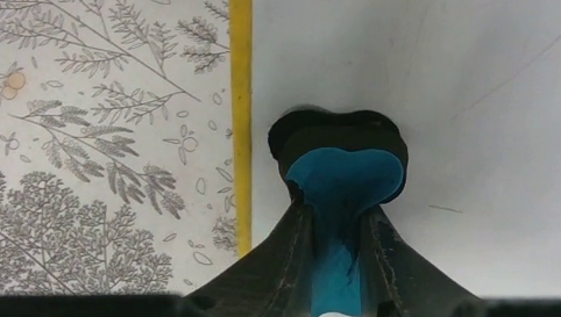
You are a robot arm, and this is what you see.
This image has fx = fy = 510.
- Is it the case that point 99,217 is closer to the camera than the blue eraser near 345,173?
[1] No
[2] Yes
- 1
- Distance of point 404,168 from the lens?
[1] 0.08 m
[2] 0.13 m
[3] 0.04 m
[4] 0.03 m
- 2
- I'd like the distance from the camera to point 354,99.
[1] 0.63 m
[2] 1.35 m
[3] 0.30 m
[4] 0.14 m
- 4
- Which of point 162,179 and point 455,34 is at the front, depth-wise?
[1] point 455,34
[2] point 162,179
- 1
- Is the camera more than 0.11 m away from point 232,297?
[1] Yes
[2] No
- 2
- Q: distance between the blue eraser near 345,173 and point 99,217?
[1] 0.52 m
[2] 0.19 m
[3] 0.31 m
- 2
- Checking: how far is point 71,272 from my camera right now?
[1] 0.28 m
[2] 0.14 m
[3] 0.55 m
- 1
